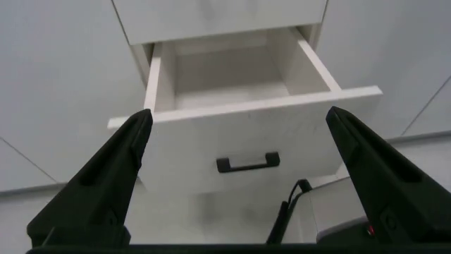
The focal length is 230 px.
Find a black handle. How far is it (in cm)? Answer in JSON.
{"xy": [271, 156], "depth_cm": 37.9}
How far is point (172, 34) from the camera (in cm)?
42.7
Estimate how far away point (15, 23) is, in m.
0.382
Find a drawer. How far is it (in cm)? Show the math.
Location: (157, 20)
Opposite edges: (121, 22), (320, 22)
Apparent size = 320 − 121 = 199 px
Real size ≈ 36.9 cm
Depth = focal length × real size / apparent size = 230 × 36.9 / 199 = 42.6 cm
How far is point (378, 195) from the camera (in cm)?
8.9
